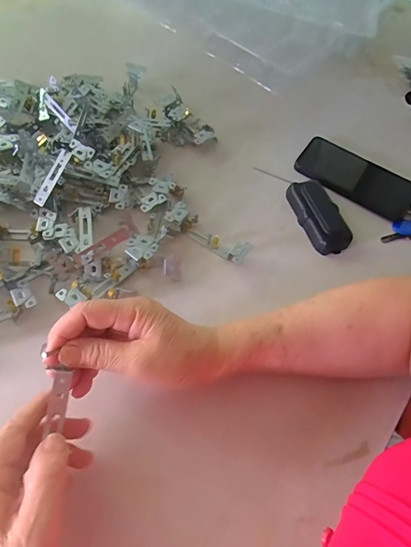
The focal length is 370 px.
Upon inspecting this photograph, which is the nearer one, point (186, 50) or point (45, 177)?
point (45, 177)

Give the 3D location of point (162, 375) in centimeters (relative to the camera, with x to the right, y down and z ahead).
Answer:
(-3.4, 8.2, 29.5)

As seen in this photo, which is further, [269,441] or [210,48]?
[210,48]

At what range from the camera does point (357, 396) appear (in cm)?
37.3

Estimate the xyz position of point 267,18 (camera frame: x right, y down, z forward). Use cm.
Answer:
(8.5, -34.7, 50.1)

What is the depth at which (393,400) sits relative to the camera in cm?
38.3

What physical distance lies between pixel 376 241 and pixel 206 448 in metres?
0.338

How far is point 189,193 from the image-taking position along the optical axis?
0.477 meters

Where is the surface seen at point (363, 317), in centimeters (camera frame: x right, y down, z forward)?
(14.8, 4.1, 34.5)

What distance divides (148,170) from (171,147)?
2.46 inches

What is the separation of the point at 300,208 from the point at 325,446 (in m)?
0.283

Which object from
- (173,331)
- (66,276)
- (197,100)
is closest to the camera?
(173,331)

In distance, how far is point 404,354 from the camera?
1.178 feet

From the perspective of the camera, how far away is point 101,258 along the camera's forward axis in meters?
0.411

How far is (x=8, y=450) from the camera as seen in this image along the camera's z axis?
10.03 inches

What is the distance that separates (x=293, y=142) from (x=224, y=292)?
0.337 m

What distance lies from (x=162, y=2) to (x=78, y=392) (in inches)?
20.59

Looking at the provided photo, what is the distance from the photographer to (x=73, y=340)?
287 millimetres

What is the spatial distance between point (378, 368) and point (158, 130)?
40.5cm

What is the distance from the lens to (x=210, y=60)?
1.763ft

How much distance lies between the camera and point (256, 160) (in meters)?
0.526

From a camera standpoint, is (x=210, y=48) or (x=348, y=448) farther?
(x=210, y=48)

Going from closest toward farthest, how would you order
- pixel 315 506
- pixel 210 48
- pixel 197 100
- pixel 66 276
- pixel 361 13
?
pixel 315 506 → pixel 66 276 → pixel 361 13 → pixel 210 48 → pixel 197 100
